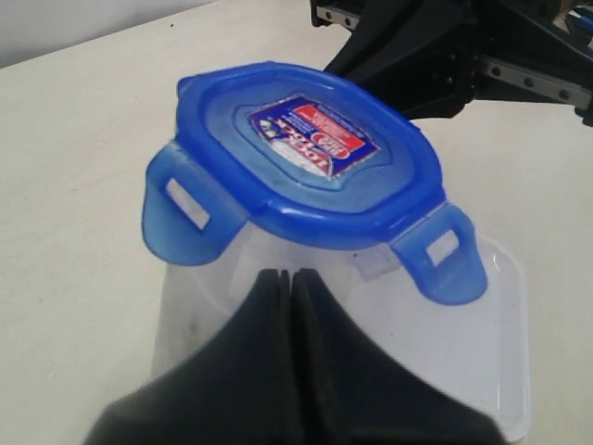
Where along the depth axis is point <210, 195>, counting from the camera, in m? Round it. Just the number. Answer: 0.12
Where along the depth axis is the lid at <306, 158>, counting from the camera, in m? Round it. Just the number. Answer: 0.13
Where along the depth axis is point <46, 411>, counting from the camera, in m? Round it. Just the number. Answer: 0.23
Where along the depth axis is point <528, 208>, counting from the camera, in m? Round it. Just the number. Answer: 0.49
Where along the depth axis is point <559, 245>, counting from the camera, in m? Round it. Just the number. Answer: 0.46
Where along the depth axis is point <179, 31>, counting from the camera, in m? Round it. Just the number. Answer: 0.59
